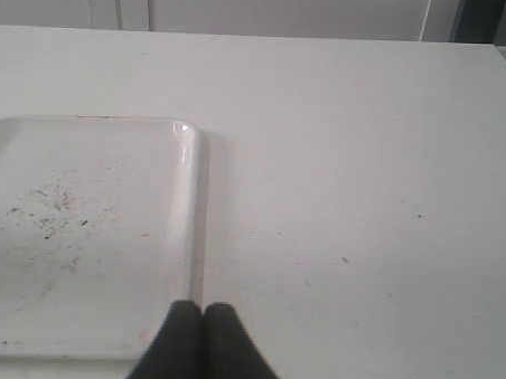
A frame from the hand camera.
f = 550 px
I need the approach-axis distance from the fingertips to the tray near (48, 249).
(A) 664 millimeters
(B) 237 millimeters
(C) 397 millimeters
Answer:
(B)
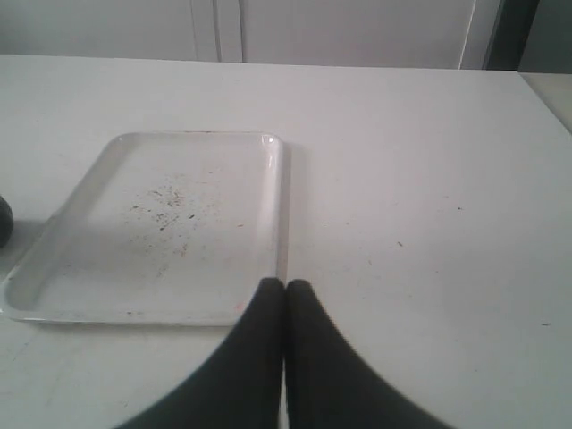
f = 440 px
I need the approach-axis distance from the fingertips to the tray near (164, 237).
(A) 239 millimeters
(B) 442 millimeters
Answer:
(A)
